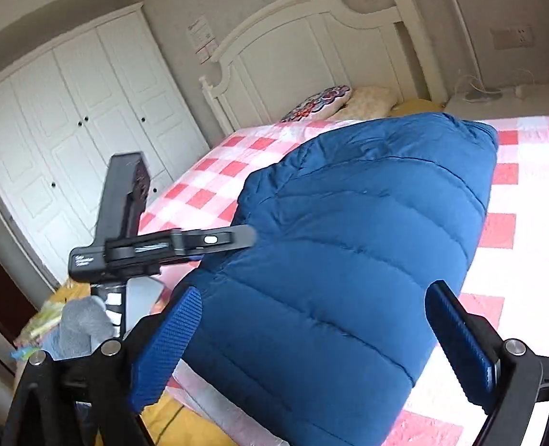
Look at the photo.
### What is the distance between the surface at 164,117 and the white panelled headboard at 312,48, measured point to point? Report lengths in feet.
4.8

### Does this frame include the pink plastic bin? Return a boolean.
False

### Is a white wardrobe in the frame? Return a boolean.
True

